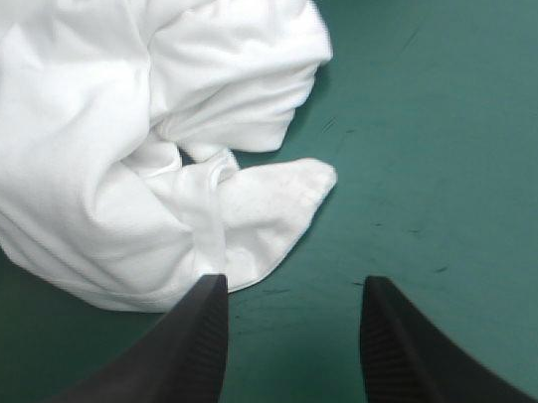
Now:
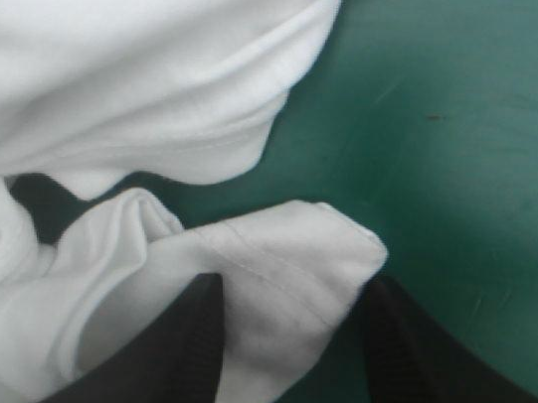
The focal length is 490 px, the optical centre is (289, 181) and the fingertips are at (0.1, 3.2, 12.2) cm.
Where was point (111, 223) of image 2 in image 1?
[218, 162]
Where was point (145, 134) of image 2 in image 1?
[243, 116]
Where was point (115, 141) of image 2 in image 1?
[229, 120]
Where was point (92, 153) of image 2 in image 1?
[218, 128]
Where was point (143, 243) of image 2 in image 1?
[231, 171]
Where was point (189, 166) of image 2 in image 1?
[255, 136]
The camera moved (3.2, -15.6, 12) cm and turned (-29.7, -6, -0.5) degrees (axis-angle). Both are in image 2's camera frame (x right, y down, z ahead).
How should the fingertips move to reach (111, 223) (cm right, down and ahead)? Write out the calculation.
Same point in image 1: (218, 162)
Lens distortion: small
Without the rotation = (218, 162) rotated by (29.7, 6, 0.5) degrees = (265, -123)
Shift in y = -123 − 223 = -346 px
Pixels from centre = -123 − 181 = -304 px
Depth = (focal length × move down − pixels from centre × move ahead) ÷ shift = (490 × (-15.6) − (-304) × 12) ÷ (-346) = (-7644 − (-3648)) ÷ (-346) = -3996 ÷ (-346) = 11.5 cm
Right of the camera = (x − centre x) × depth ÷ focal length = (111 − 289) × 11.5 ÷ 490 = -4.2 cm
Down from the camera = (y − centre y) × depth ÷ focal length = (223 − 181) × 11.5 ÷ 490 = 1.0 cm
Offset = (right, down, depth) − fingertips = (-4.2, 1.0, 11.5) − (0.1, 3.2, 12.2) = (-4.3, -2.2, -0.7) cm
Between the fingers? no
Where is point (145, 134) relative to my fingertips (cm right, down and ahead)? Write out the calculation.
Same point in image 1: (243, 116)
Lens distortion: small
Without the rotation = (243, 116) rotated by (29.7, 6, 0.5) degrees = (293, -191)
Shift in y = -191 − 134 = -325 px
Pixels from centre = -191 − 181 = -372 px
Depth = (focal length × move down − pixels from centre × move ahead) ÷ shift = (490 × (-15.6) − (-372) × 12) ÷ (-325) = (-7644 − (-4464)) ÷ (-325) = -3180 ÷ (-325) = 9.8 cm
Right of the camera = (x − centre x) × depth ÷ focal length = (145 − 289) × 9.8 ÷ 490 = -2.9 cm
Down from the camera = (y − centre y) × depth ÷ focal length = (134 − 181) × 9.8 ÷ 490 = -0.9 cm
Offset = (right, down, depth) − fingertips = (-2.9, -0.9, 9.8) − (0.1, 3.2, 12.2) = (-3.0, -4.1, -2.4) cm
Between the fingers? no
